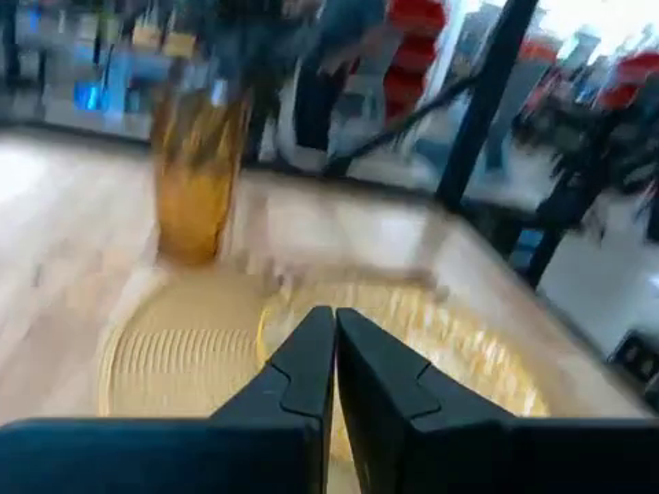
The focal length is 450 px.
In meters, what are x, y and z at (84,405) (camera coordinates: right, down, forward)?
(-0.145, 0.094, 0.251)

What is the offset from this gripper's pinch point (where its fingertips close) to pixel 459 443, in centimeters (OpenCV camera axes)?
(1.1, 0.0, -6.3)

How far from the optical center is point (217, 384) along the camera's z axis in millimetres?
292

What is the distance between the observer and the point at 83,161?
0.59m

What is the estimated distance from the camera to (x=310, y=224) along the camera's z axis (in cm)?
58.5

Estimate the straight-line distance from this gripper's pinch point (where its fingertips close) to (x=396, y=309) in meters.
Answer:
0.32

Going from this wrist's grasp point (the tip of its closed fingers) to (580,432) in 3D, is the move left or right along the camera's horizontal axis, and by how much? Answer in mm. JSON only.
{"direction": "right", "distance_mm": 17}

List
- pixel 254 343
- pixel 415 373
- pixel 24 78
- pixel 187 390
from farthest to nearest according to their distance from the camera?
pixel 24 78
pixel 254 343
pixel 187 390
pixel 415 373

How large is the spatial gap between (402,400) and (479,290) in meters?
0.50

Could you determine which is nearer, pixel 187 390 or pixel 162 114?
pixel 187 390

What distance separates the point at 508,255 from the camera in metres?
0.85

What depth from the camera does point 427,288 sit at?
1.644 ft

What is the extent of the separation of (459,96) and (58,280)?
61.7cm

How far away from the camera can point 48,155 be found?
578 mm

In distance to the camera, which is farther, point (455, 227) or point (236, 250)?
point (455, 227)

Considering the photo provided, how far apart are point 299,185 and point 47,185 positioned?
36.0cm

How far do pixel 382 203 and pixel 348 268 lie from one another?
27.1cm

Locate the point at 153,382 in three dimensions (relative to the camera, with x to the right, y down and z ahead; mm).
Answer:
(-115, 88, 280)

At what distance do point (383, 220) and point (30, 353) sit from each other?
49.4cm

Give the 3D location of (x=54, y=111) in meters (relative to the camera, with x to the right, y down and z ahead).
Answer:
(-0.478, -0.235, 0.735)

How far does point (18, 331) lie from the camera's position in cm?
28.8

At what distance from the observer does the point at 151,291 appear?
367mm

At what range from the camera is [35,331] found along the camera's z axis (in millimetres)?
292

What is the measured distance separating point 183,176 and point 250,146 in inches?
13.87

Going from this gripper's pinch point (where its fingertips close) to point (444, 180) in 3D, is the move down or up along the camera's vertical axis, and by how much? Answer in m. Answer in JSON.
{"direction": "up", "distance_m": 0.133}

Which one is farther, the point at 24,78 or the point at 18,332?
the point at 24,78

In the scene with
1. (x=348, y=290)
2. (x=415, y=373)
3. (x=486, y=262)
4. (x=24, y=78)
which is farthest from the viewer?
(x=24, y=78)
